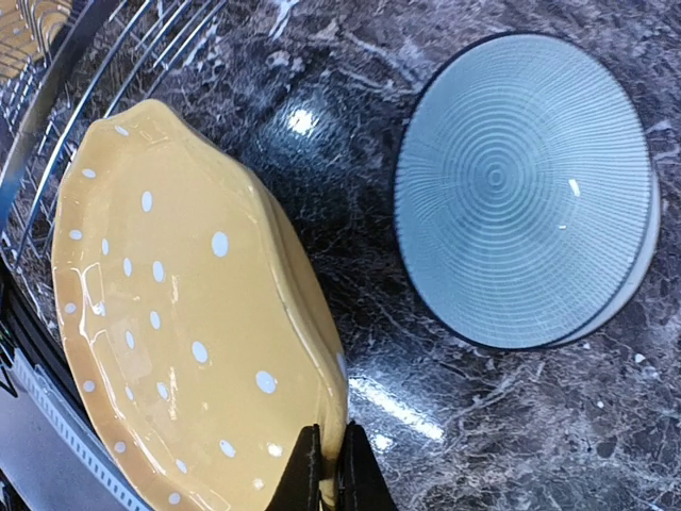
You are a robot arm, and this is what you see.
Camera distance of the spot at (183,336) (centimeters)? Answer: 12
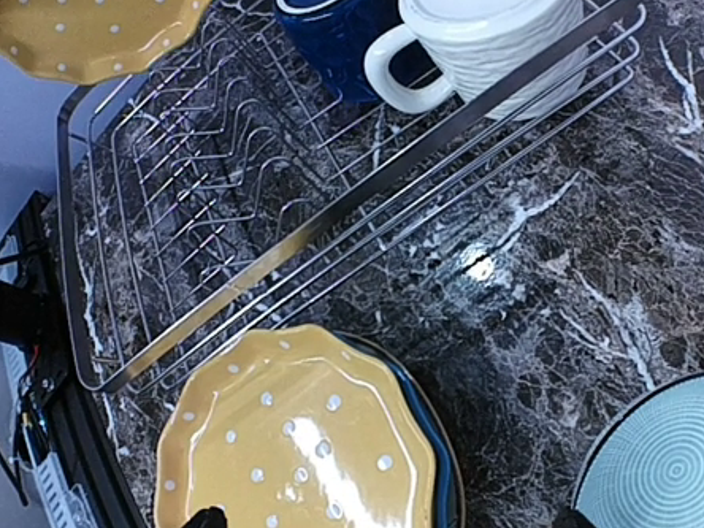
Camera distance of the spot at (51,478) (centimeters)? Answer: 45
